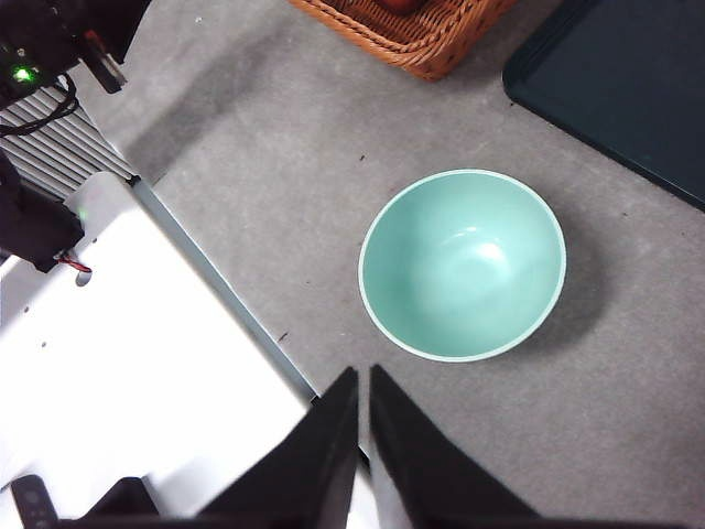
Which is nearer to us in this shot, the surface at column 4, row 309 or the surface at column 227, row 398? the surface at column 227, row 398
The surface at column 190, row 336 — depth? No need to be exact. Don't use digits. sixteen inches
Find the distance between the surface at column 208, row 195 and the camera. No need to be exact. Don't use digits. eighteen inches
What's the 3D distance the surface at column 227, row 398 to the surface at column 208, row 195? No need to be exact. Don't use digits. seven inches
